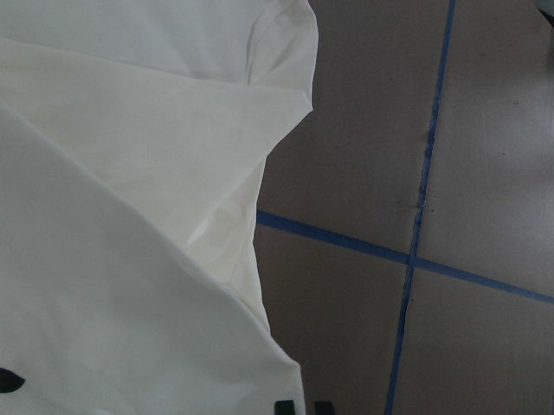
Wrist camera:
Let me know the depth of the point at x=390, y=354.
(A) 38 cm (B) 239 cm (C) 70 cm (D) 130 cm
A

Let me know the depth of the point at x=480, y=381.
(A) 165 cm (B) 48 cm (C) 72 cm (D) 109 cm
B

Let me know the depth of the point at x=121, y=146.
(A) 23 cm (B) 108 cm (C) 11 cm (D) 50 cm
A

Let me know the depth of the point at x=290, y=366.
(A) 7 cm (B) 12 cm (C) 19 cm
C

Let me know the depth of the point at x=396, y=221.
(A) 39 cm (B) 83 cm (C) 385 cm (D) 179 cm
A

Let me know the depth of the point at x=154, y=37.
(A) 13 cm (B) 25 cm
B

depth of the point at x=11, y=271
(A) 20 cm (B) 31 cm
A

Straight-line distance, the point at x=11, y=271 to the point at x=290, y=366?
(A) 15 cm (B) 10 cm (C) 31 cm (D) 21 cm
A

